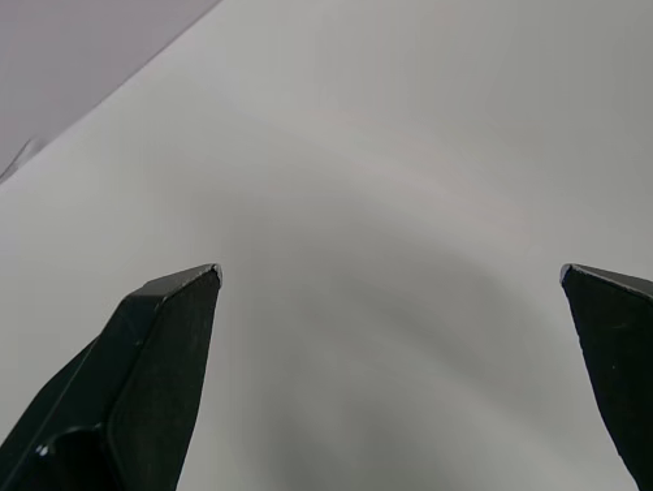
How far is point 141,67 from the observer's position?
11.47 inches

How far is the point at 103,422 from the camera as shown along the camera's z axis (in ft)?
0.193

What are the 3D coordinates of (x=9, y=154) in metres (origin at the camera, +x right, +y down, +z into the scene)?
(-0.173, -0.050, 0.287)

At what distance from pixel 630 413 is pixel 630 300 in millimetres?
18

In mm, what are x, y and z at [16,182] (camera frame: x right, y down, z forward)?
(-161, -32, 273)

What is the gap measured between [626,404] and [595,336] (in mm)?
14

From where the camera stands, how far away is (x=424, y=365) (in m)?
0.142

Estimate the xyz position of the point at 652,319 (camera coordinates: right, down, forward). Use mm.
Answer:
(47, 11, 71)

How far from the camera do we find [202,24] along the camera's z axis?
29.2 cm

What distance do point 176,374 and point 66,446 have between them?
0.068ft

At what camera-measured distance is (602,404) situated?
8.4 centimetres

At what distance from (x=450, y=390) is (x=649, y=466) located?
2.41 inches

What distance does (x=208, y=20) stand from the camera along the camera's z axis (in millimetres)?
292

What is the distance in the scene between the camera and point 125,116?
275 mm

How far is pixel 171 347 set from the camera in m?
0.076

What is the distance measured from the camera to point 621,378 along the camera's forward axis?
79 mm
